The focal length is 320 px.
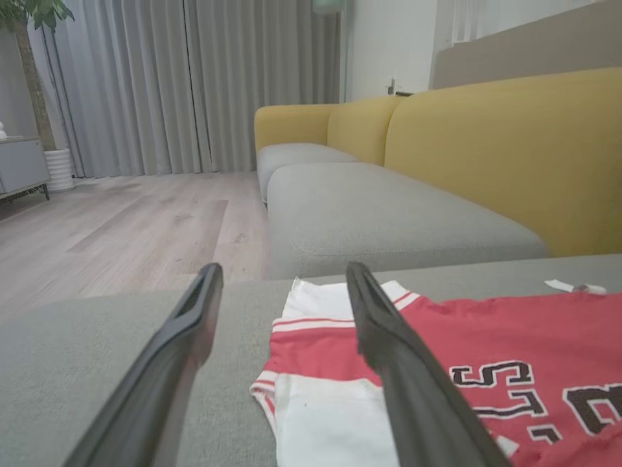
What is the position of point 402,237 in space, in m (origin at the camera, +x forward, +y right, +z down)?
(0.648, 0.180, 0.008)

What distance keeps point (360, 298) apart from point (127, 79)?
12.787ft

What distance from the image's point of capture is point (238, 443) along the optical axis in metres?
0.194

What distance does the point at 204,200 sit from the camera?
230.9cm

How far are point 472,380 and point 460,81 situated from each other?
1679 millimetres

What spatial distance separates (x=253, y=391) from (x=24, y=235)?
2085 mm

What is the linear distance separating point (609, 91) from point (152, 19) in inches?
143.65

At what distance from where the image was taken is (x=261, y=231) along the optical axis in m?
1.691

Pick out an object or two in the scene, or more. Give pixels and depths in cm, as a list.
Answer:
- white sleeve [322, 416]: 20.9 cm
- jersey [549, 351]: 27.1 cm

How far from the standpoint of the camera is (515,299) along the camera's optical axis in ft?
1.134

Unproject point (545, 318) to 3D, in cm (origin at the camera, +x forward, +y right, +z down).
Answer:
(31.6, 22.6, 8.3)

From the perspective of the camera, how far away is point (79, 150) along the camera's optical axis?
3.196 metres

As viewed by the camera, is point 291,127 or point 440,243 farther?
point 291,127

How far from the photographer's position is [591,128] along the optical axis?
0.671 metres

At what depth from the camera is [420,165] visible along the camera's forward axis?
1322 mm

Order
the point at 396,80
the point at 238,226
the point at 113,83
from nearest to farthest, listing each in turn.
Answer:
the point at 238,226 → the point at 396,80 → the point at 113,83

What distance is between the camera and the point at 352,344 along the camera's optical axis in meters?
0.278

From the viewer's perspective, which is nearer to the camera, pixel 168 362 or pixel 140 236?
pixel 168 362
